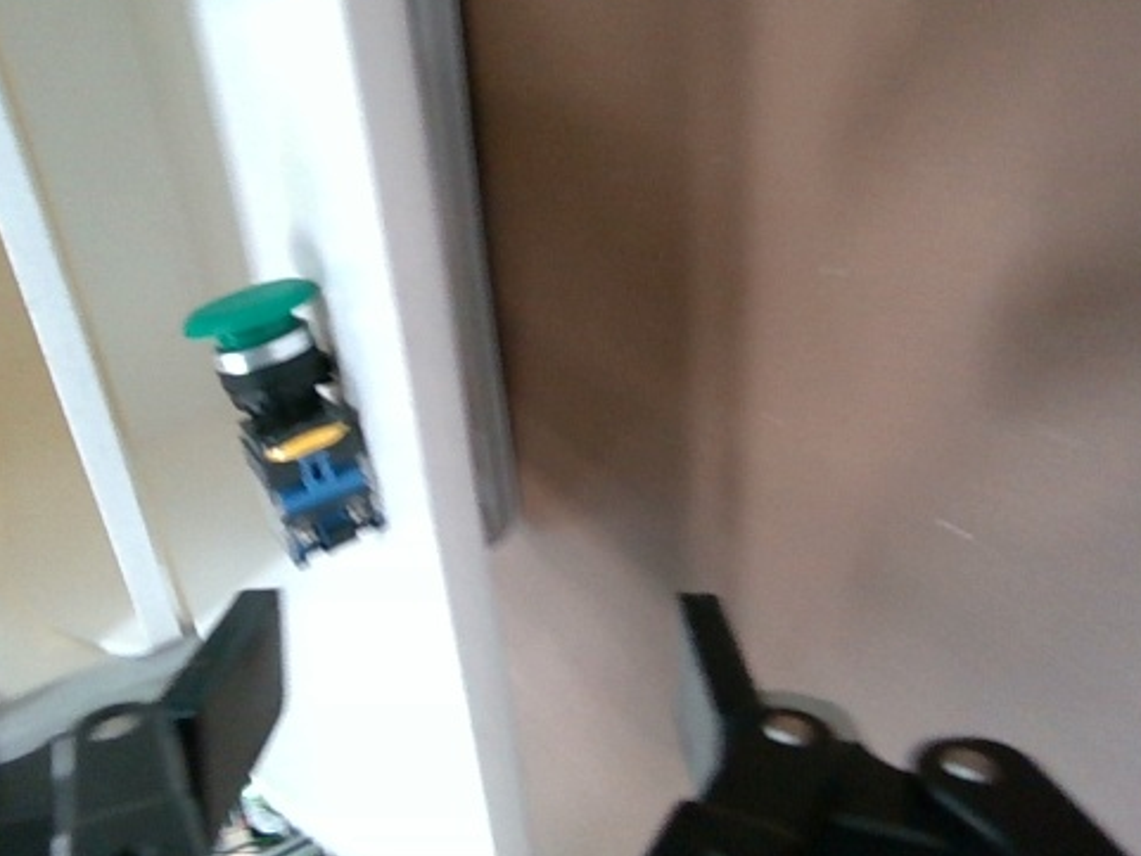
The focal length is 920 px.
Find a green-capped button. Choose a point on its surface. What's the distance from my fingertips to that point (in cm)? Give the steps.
Where the fingertips would meet: pixel (476, 663), depth ≈ 16.4 cm
Green-capped button: pixel (255, 316), depth ≈ 26.7 cm
Forward = object depth − fingertip depth = 26.7 − 16.4 = 10.3 cm
Right of the fingertips ≈ -7.1 cm
Down from the fingertips ≈ -6.2 cm
Distance = √(forward² + right² + down²) = √(10.3² + (-7.1)² + (-6.2)²) = 14.0 cm
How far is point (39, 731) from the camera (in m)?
0.309
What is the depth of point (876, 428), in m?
0.202
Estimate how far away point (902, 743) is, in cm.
22.2
